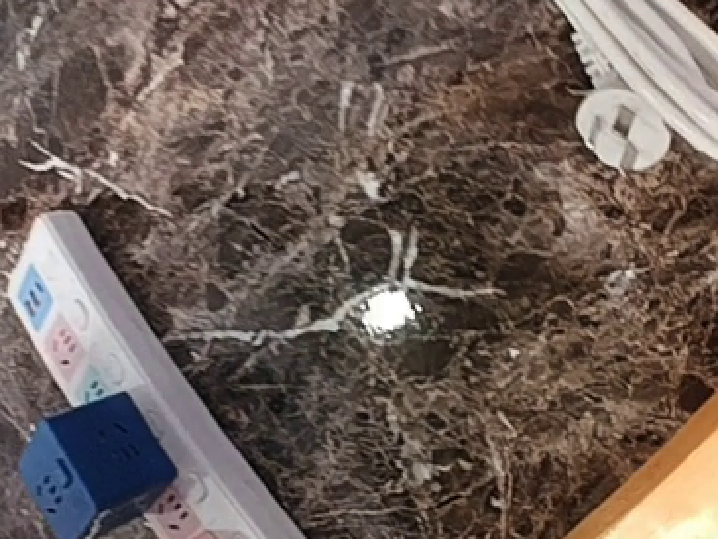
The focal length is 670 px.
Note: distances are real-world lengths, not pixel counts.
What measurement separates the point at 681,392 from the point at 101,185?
1.151 ft

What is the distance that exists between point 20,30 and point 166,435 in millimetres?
322

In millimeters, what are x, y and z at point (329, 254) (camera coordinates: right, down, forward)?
(-14, -7, 325)

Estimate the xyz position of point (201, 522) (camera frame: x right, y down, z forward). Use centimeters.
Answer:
(-9.1, 13.9, 35.3)

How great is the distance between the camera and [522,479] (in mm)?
286

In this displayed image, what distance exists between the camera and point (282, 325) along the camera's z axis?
1.129 ft

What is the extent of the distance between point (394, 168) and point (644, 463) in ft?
0.553

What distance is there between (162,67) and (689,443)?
332 mm

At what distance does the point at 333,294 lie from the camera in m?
0.326

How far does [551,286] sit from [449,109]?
0.088 metres

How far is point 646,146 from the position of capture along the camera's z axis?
22.7 centimetres

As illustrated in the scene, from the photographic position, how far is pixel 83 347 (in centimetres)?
38.8

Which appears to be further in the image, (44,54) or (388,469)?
(44,54)

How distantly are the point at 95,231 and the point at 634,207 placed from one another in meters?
0.324

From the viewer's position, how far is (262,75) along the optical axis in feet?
1.096

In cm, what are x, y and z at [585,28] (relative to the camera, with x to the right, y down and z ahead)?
(7.7, -8.6, 21.8)

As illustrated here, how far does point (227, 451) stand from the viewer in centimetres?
36.0

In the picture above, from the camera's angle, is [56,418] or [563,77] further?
[56,418]

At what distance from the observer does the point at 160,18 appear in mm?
369

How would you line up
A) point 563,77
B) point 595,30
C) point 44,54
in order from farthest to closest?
1. point 44,54
2. point 563,77
3. point 595,30

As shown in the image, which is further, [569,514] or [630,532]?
[569,514]

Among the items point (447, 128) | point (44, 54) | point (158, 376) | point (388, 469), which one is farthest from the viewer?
point (44, 54)

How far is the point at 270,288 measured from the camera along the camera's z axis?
13.59 inches
